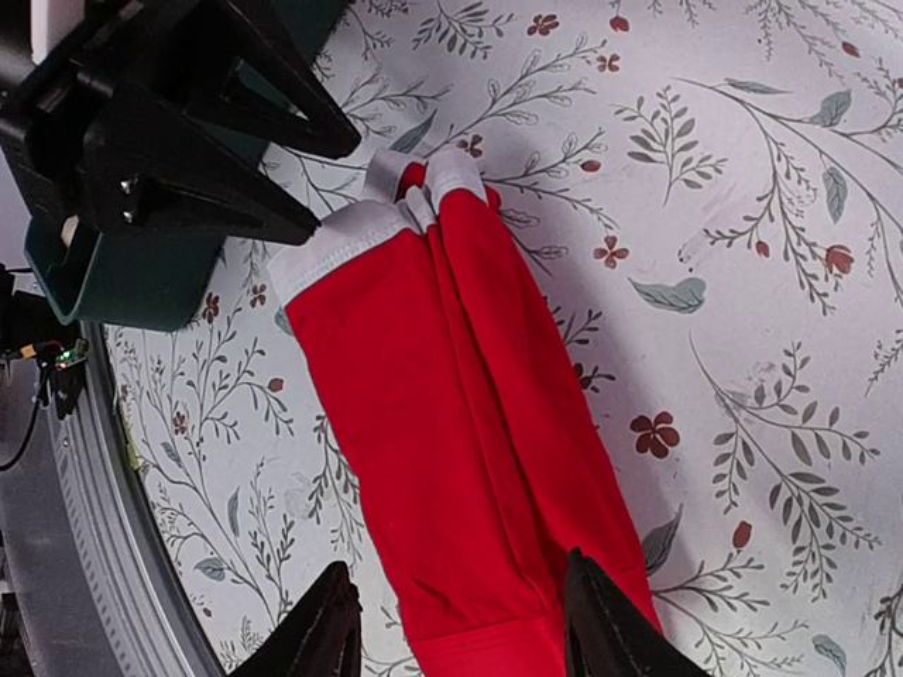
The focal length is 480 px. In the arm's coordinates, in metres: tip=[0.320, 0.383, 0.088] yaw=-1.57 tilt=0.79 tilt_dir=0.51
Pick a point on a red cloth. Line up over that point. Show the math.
Red cloth: pixel (446, 384)
Spot straight below the gripper: (524, 543)
Gap right in the picture ~ -0.026 m
Gap up in the picture ~ 0.049 m
Picture right, in the arm's axes = (cos(yaw), sin(yaw)) = (cos(-1.57), sin(-1.57)) = (0.001, -1.000)
Picture up, in the arm's axes = (-sin(yaw), cos(yaw)) = (1.000, 0.001)
Move = gap right * picture right + gap up * picture up = -0.026 * (0.001, -1.000) + 0.049 * (1.000, 0.001) = (0.049, 0.026) m
Goal = tip + move = (0.320, 0.383) + (0.049, 0.026) = (0.369, 0.409) m
Distance to move = sqrt(0.049**2 + 0.026**2) = 0.055 m
Lined up before moving (within 0.02 m)? 0.055 >= 0.02, so no
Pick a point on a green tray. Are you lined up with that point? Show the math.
Green tray: pixel (130, 281)
Spot straight below the gripper: (524, 543)
Gap right in the picture ~ -0.212 m
Gap up in the picture ~ 0.114 m
Picture right, in the arm's axes = (cos(yaw), sin(yaw)) = (cos(-1.57), sin(-1.57)) = (0.001, -1.000)
Picture up, in the arm's axes = (-sin(yaw), cos(yaw)) = (1.000, 0.001)
Move = gap right * picture right + gap up * picture up = -0.212 * (0.001, -1.000) + 0.114 * (1.000, 0.001) = (0.114, 0.212) m
Goal = tip + move = (0.320, 0.383) + (0.114, 0.212) = (0.434, 0.595) m
Distance to move = sqrt(0.114**2 + 0.212**2) = 0.241 m
Lined up (within 0.02 m)? 0.241 >= 0.02, so no
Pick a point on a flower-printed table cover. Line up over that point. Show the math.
Flower-printed table cover: pixel (692, 158)
Spot straight below the gripper: (524, 543)
Gap right in the picture ~ 0.065 m
Gap up in the picture ~ 0.132 m
Picture right, in the arm's axes = (cos(yaw), sin(yaw)) = (cos(-1.57), sin(-1.57)) = (0.001, -1.000)
Picture up, in the arm's axes = (-sin(yaw), cos(yaw)) = (1.000, 0.001)
Move = gap right * picture right + gap up * picture up = 0.065 * (0.001, -1.000) + 0.132 * (1.000, 0.001) = (0.132, -0.065) m
Goal = tip + move = (0.320, 0.383) + (0.132, -0.065) = (0.452, 0.318) m
Distance to move = sqrt(0.132**2 + (-0.065)**2) = 0.147 m
Lined up before moving (within 0.02 m)? 0.147 >= 0.02, so no
